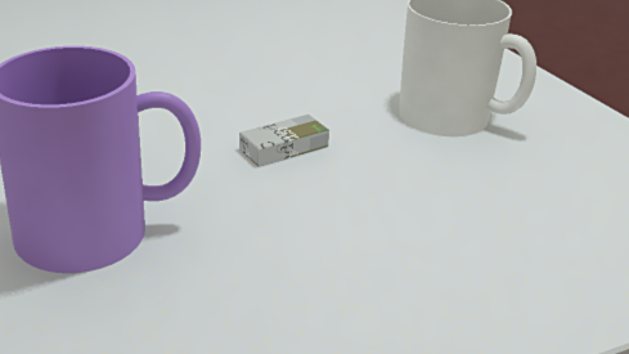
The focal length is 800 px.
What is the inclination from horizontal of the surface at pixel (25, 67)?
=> 90°
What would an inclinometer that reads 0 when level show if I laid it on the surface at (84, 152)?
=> 90°
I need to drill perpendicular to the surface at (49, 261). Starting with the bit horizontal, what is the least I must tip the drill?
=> 0°
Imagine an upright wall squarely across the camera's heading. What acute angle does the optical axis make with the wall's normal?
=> 32°
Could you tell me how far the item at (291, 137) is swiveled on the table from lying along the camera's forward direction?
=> 54°
